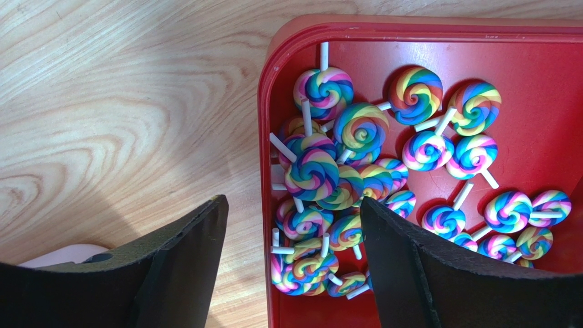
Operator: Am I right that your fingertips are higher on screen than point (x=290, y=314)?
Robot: yes
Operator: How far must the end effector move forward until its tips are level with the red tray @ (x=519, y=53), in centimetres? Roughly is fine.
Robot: 5 cm
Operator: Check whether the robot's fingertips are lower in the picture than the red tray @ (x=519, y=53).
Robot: yes
